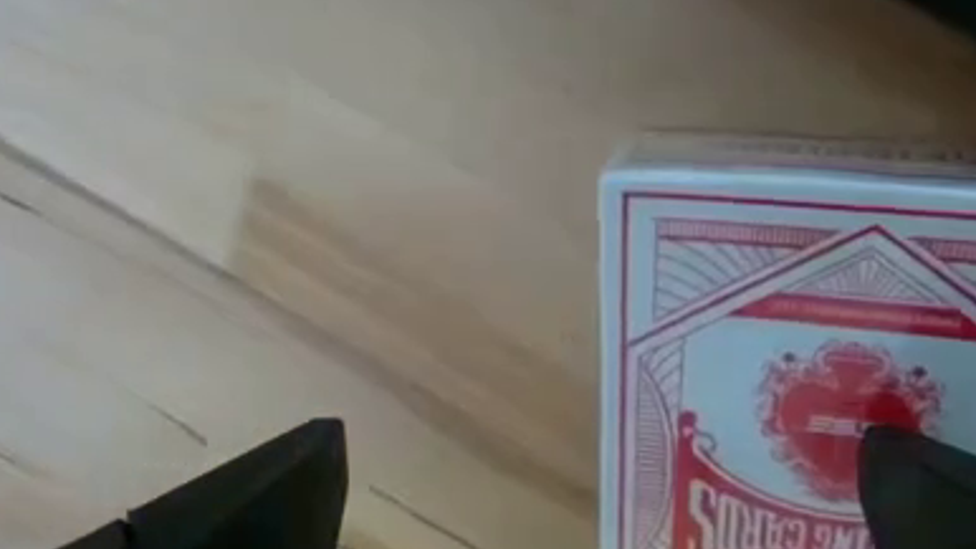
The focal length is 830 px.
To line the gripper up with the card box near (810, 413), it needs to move 2.9 cm right.
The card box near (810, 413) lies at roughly 11.8 cm from the camera.
